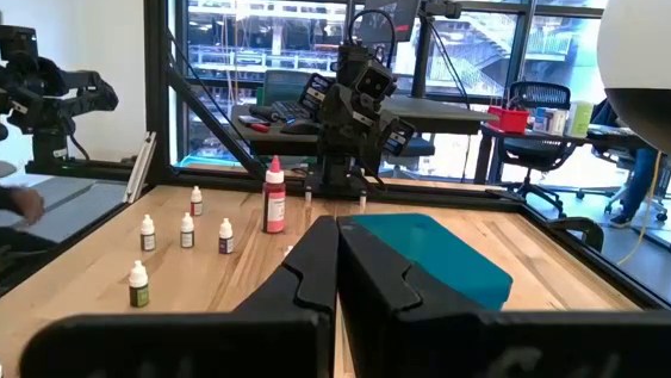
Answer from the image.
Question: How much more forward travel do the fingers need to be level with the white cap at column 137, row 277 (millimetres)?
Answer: 234

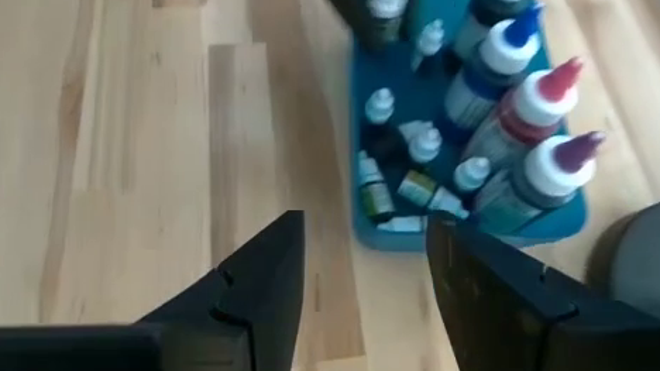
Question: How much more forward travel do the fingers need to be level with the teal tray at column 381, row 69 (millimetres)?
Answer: 255

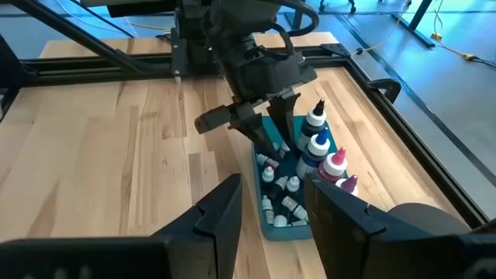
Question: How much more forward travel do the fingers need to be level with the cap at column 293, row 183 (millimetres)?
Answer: 217

